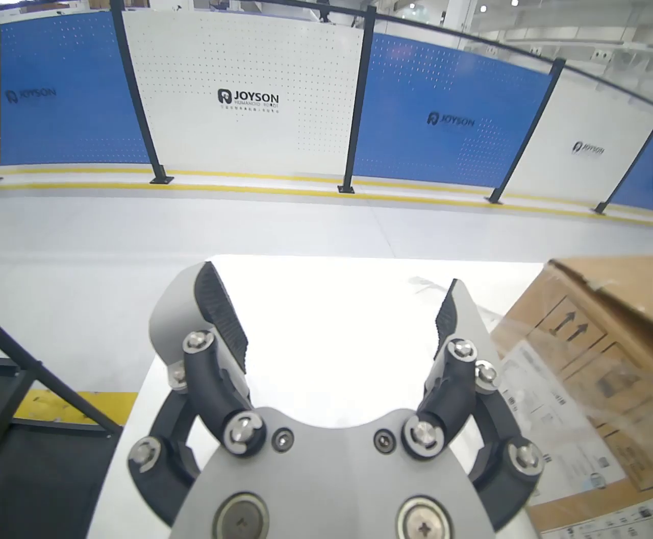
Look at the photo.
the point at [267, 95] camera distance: 5.2 feet
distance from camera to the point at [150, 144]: 5.4 feet
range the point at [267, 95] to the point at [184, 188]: 2.9 feet
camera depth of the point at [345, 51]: 4.8 feet
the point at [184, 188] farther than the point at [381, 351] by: 4.9 feet
